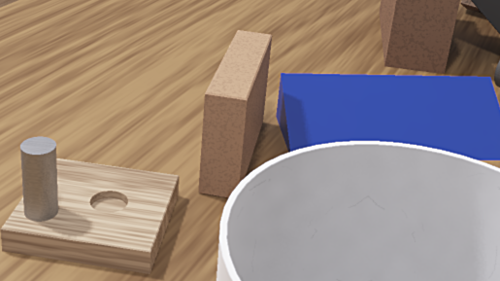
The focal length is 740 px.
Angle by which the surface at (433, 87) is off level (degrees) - 30°
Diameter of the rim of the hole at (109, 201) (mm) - 18mm
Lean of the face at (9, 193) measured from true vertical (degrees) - 90°
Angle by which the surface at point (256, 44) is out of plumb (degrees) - 90°
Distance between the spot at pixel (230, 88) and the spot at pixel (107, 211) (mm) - 85mm
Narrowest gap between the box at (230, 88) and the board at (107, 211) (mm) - 11mm
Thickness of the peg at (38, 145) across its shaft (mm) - 16mm
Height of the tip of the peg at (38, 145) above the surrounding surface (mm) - 36mm
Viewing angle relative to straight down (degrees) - 60°
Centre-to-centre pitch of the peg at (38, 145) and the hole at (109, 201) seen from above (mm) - 32mm
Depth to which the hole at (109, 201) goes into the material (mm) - 4mm
